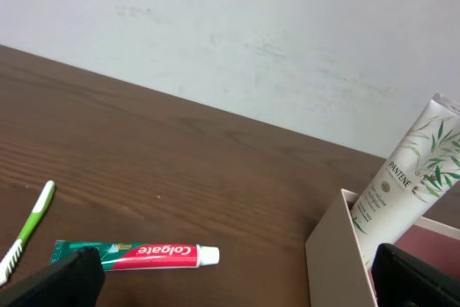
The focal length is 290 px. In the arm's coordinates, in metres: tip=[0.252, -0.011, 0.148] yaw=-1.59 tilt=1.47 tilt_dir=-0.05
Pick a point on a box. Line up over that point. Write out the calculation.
Box: pixel (343, 297)
Where the gripper would land: below the picture
Gap right in the picture ≈ 0.139 m
Gap up in the picture ≈ 0.079 m
Picture right, in the arm's axes = (cos(yaw), sin(yaw)) = (cos(-1.59), sin(-1.59)) = (-0.019, -1.000)
Picture up, in the arm's axes = (-sin(yaw), cos(yaw)) = (1.000, -0.019)
Move = gap right × picture right + gap up × picture up = 0.139 × (-0.019, -1.000) + 0.079 × (1.000, -0.019) = (0.076, -0.141) m
Goal = tip + move = (0.252, -0.011) + (0.076, -0.141) = (0.328, -0.152) m
Distance to move = √(0.076² + (-0.141)²) = 0.160 m
Lined up before the move (within 0.02 m)? 0.160 ≥ 0.02, so no
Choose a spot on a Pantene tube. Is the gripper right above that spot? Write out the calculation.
Pantene tube: pixel (450, 137)
Where the gripper would land: below the picture
Gap right in the picture ≈ 0.164 m
Gap up in the picture ≈ 0.127 m
Picture right, in the arm's axes = (cos(yaw), sin(yaw)) = (cos(-1.59), sin(-1.59)) = (-0.019, -1.000)
Picture up, in the arm's axes = (-sin(yaw), cos(yaw)) = (1.000, -0.019)
Move = gap right × picture right + gap up × picture up = 0.164 × (-0.019, -1.000) + 0.127 × (1.000, -0.019) = (0.124, -0.166) m
Goal = tip + move = (0.252, -0.011) + (0.124, -0.166) = (0.376, -0.177) m
Distance to move = √(0.124² + (-0.166)²) = 0.207 m
Lined up (within 0.02 m)? 0.207 ≥ 0.02, so no
